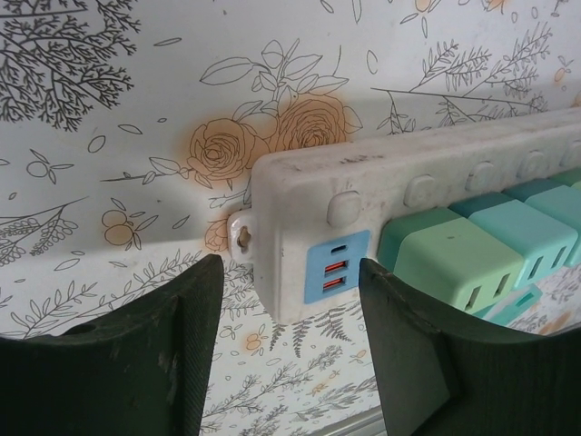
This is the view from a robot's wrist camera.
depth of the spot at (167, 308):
0.090m.
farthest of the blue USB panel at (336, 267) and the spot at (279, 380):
The spot at (279, 380).
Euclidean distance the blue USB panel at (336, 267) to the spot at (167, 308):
0.093m.
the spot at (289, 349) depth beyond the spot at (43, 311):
0.089m.
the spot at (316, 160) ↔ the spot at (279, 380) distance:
0.168m.
